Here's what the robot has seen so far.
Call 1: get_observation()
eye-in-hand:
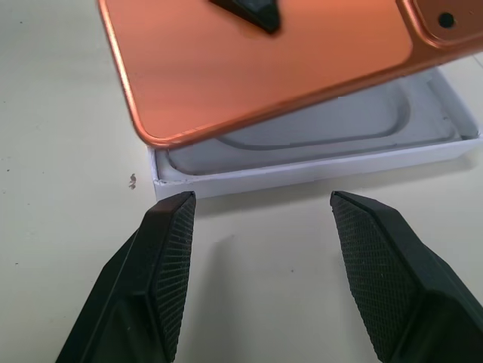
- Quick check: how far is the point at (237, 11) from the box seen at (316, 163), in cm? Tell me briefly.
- Close to 7.3 cm.
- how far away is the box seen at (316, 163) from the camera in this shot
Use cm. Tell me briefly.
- The depth is 14.0 cm.
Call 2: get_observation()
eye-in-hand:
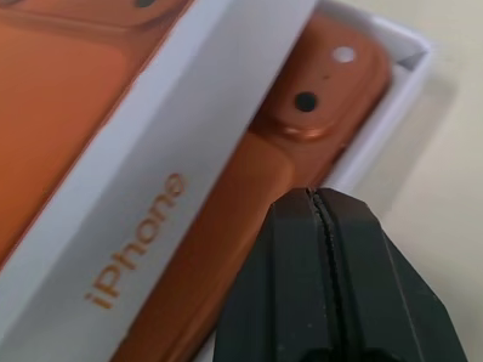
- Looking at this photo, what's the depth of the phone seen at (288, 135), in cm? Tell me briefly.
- Somewhere near 12.5 cm.
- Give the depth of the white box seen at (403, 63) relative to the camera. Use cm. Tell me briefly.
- Its depth is about 14.6 cm.
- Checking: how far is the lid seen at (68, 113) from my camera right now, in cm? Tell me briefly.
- That's 9.9 cm.
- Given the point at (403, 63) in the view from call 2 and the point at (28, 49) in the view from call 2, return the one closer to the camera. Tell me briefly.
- Should be the point at (28, 49) in the view from call 2.
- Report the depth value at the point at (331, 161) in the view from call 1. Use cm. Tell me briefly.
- About 14.3 cm.
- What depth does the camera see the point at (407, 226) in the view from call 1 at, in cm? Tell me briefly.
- That's 7.1 cm.
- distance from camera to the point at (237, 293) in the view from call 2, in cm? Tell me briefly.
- Roughly 6.6 cm from the viewpoint.
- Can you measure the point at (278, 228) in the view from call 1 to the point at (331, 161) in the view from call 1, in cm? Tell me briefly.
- Looks like 4.2 cm.
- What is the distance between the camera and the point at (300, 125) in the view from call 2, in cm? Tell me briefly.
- About 12.4 cm.
